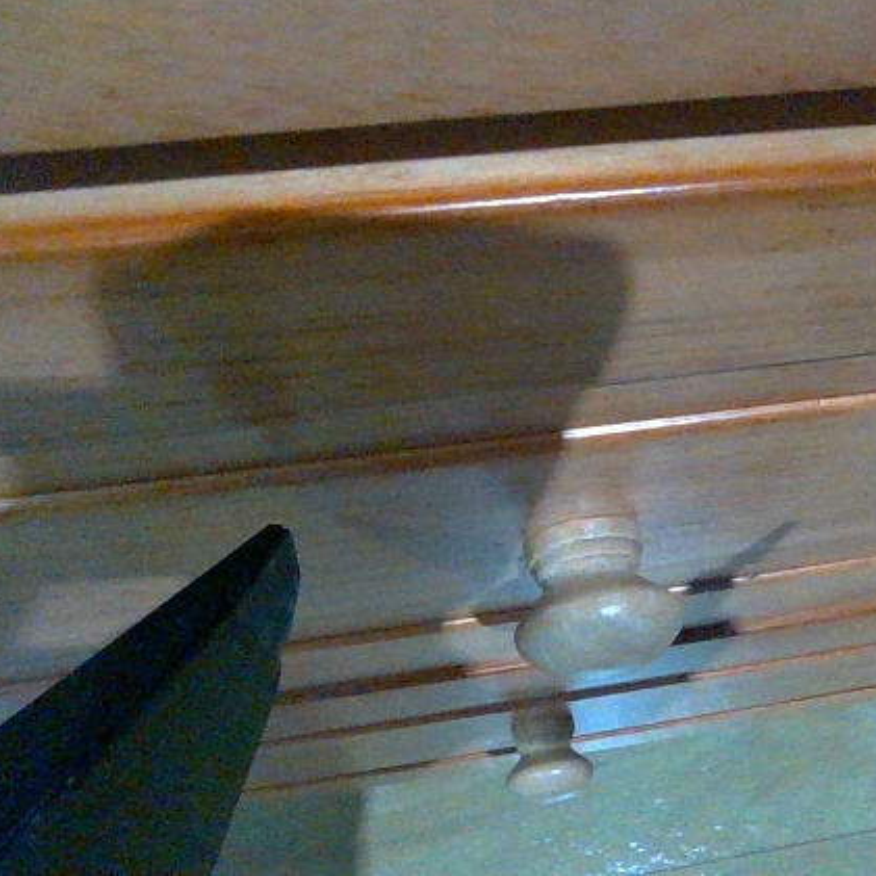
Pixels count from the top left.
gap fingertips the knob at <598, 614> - 11 millimeters
